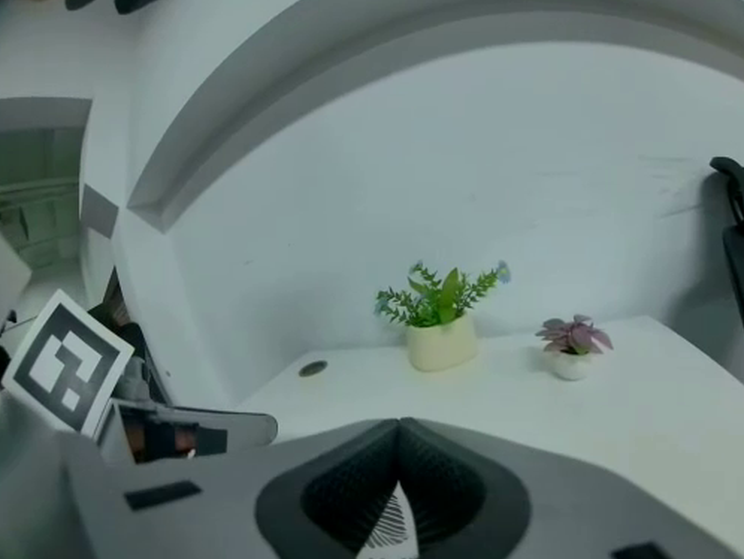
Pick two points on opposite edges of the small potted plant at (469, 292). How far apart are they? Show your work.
True size ≈ 19.1 cm
Opposite edges: (407, 336), (507, 266)
Apparent size = √((507 − 407)² + (336 − 266)²) = 122 px
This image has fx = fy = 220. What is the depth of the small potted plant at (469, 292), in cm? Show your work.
Depth = focal length × true size ÷ apparent size = 220 × 19.1 ÷ 122 = 34.4 cm
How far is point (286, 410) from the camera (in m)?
0.349
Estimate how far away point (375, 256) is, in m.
0.466
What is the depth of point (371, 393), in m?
0.348
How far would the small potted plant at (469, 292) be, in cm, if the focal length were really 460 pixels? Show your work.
Depth = focal length × true size ÷ apparent size = 460 × 19.1 ÷ 122 = 72.0 cm
